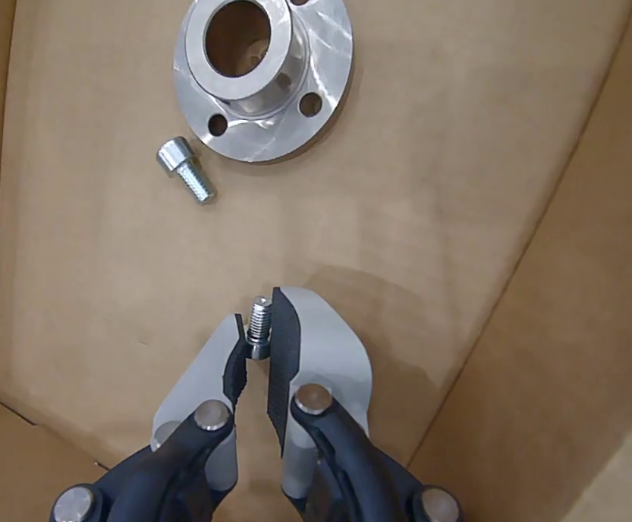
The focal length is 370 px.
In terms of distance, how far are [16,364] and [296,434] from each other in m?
0.158

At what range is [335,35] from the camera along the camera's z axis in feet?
0.322

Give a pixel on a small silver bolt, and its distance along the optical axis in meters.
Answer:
[258,327], 0.116 meters

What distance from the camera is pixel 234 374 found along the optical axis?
94 millimetres

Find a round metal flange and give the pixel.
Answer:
(262, 60)

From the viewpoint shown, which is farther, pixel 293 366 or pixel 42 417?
pixel 42 417

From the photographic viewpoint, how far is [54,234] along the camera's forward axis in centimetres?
13.5

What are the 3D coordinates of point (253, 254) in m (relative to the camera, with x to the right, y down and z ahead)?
(-0.021, -0.001, 0.118)

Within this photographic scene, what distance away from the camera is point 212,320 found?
4.93 inches

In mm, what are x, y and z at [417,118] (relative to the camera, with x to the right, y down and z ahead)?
(26, -37, 102)

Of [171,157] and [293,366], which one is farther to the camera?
[171,157]

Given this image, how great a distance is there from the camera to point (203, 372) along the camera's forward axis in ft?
0.303

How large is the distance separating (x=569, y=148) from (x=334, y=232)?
2.46 inches

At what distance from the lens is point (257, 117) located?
0.106 meters

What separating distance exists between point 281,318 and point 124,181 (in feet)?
0.240

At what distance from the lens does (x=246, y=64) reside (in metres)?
0.112

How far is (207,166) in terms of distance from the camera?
0.118 m

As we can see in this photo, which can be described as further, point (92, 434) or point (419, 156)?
point (92, 434)
